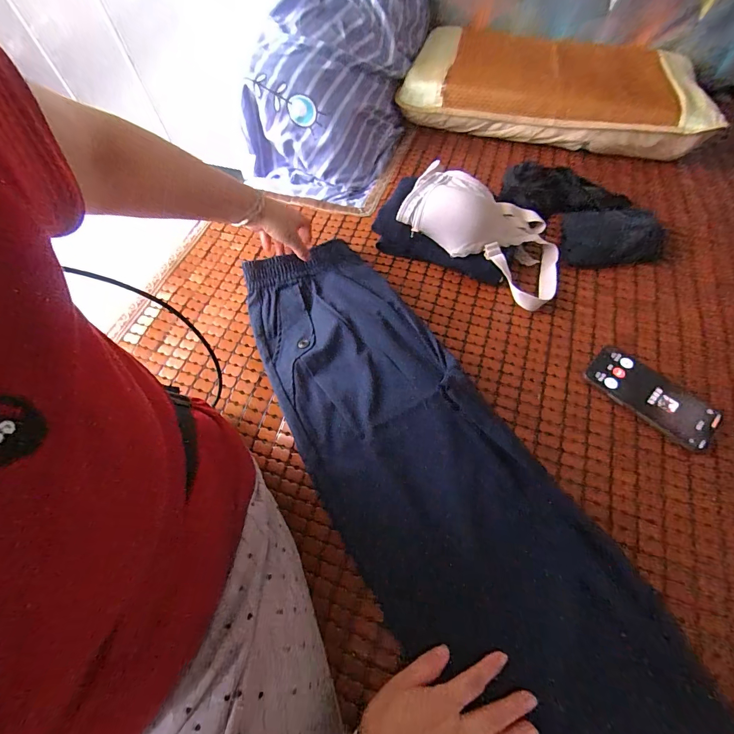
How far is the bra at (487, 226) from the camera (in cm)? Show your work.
Edge pixels: (413, 185), (557, 285)
True size across the view ≈ 29.0 cm
Size in pixels = √((557 − 413)² + (285 − 185)²) = 175 px
Focal length ≈ 360 px
Depth = focal length × true size ÷ size in pixels = 360 × 29.0 ÷ 175 = 59.7 cm
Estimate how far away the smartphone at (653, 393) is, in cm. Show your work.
Edge pixels: (591, 360), (713, 437)
True size across the view ≈ 19.7 cm
Size in pixels = √((713 − 591)² + (437 − 360)²) = 144 px
Depth = focal length × true size ÷ size in pixels = 360 × 19.7 ÷ 144 = 49.2 cm
